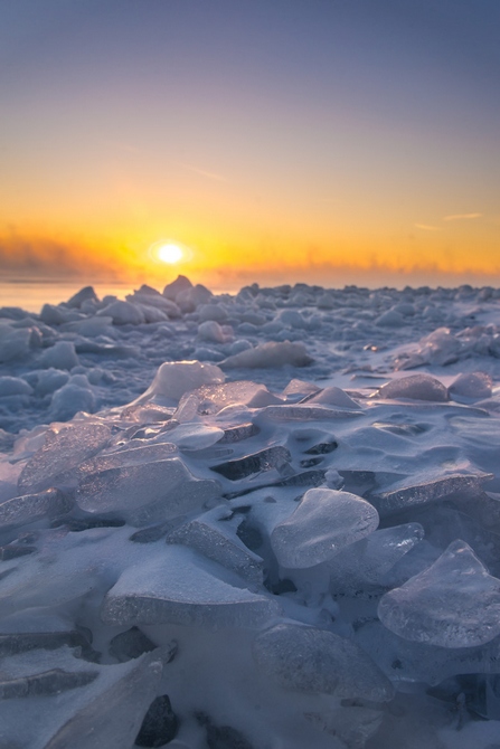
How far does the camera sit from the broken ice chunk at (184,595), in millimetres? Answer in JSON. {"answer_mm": 1281}
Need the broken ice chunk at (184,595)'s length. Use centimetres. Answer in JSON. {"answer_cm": 30.3}
